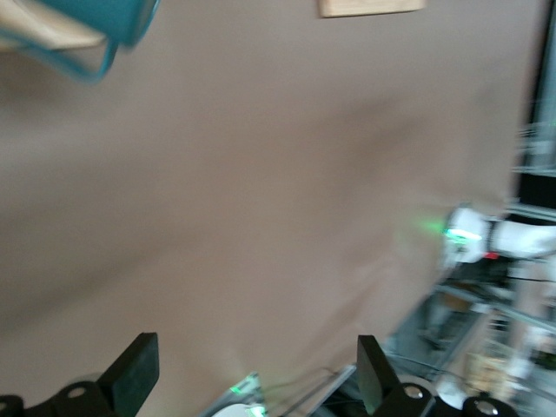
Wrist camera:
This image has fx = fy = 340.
<question>Distance of pixel <85, 104> from the lens?
1: 70.3 cm
2: 38.7 cm
3: 21.3 cm</question>
<answer>2</answer>
<question>Estimate depth: pixel <39, 172>.
1: 37.2 cm
2: 80.3 cm</question>
<answer>1</answer>
<question>Taking pixel <151, 360> as the closer one, how much farther is pixel <31, 321>?
1: 55.5 cm
2: 25.4 cm</question>
<answer>2</answer>
